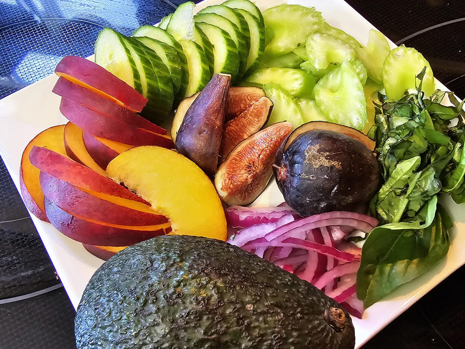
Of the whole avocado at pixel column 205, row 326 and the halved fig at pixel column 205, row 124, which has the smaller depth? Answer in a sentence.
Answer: The whole avocado is closer.
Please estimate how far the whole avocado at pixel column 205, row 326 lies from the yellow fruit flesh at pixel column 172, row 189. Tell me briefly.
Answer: Approximately 3.7 in.
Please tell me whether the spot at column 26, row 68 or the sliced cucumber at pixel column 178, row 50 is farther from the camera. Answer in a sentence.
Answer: The spot at column 26, row 68 is farther.
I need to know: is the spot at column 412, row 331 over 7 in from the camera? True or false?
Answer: True.
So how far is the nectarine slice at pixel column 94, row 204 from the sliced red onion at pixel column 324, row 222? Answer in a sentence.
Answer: It's about 4.2 in.
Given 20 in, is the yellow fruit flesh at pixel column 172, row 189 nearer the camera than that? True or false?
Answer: True.
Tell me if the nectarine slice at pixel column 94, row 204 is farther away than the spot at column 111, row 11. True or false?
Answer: False.
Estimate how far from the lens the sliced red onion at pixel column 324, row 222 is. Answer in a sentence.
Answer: It's roughly 11.5 in from the lens.
